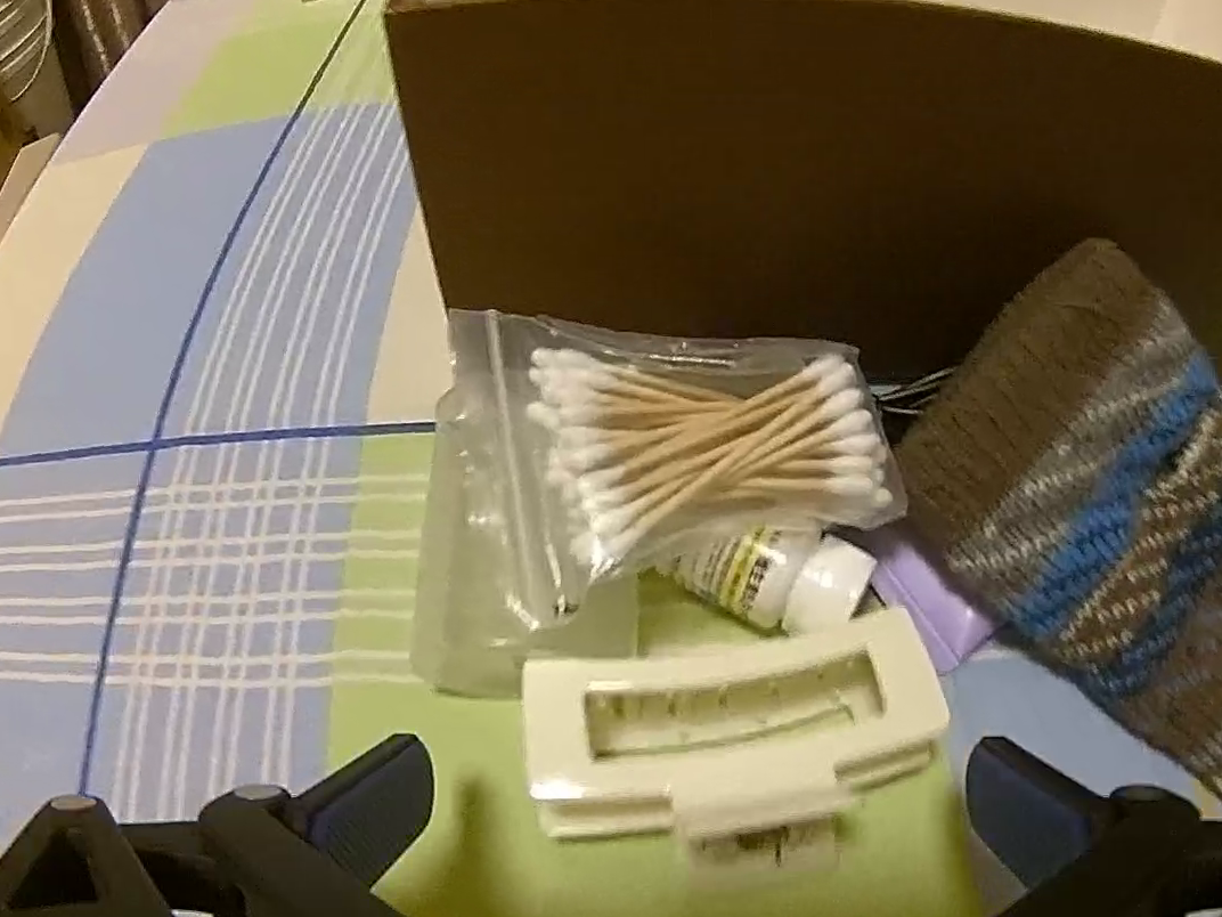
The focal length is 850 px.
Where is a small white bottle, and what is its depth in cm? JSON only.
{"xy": [797, 582], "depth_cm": 18.6}
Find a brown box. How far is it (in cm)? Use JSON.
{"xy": [754, 72], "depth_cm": 14.6}
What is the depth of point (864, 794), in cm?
18.4
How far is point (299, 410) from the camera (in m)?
0.228
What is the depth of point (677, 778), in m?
0.158
